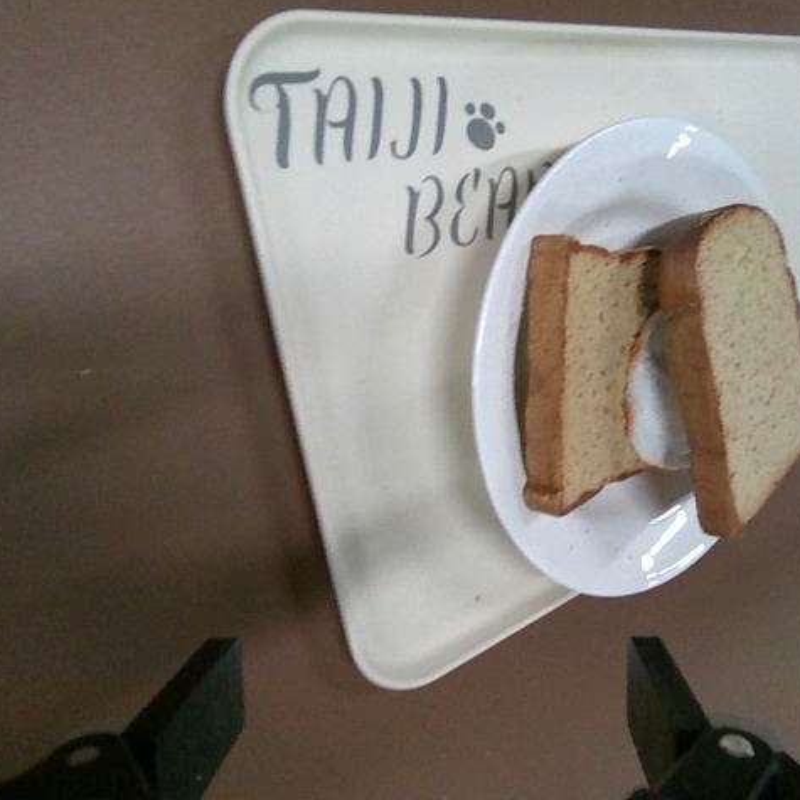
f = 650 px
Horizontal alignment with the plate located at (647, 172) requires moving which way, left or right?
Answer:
right
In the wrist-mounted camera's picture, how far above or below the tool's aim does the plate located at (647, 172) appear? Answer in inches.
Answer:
up 6.1 in
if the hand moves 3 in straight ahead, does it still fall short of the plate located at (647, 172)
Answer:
yes
